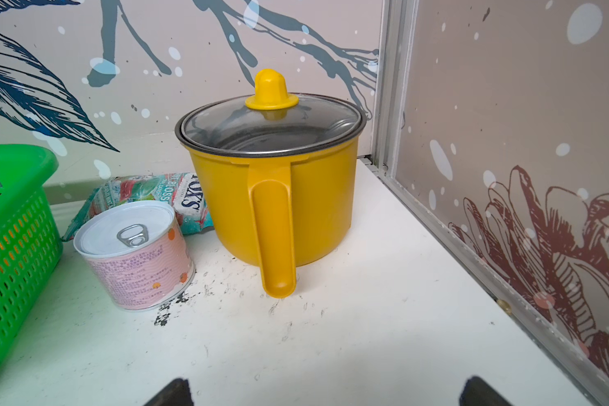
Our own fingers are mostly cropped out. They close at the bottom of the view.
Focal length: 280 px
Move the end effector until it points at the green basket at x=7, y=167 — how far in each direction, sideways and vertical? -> left by 0.309 meters; up by 0.023 meters
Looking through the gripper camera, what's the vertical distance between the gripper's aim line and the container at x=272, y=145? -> up by 0.051 meters
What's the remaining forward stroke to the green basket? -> 0.198 meters
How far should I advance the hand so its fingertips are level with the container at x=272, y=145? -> 0.147 meters
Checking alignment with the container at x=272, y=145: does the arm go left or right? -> left
